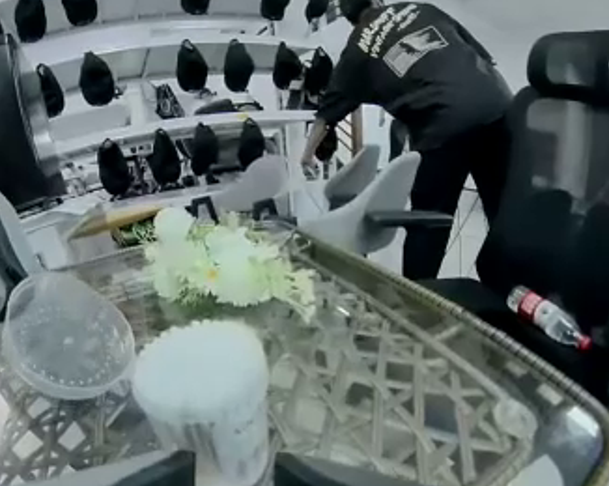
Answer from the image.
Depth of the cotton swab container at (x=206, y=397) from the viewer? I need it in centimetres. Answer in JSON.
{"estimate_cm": 8.0}
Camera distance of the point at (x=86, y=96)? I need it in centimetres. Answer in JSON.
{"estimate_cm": 101.0}
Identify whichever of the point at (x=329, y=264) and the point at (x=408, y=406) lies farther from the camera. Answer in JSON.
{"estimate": "point at (x=329, y=264)"}
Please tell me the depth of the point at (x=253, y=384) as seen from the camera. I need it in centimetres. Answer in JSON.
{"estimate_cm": 8.8}
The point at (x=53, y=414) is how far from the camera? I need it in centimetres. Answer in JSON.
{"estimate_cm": 13.5}
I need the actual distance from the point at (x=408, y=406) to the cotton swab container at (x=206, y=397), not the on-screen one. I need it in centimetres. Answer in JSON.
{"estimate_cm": 15.4}
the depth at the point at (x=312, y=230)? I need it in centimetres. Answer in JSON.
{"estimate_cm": 76.6}
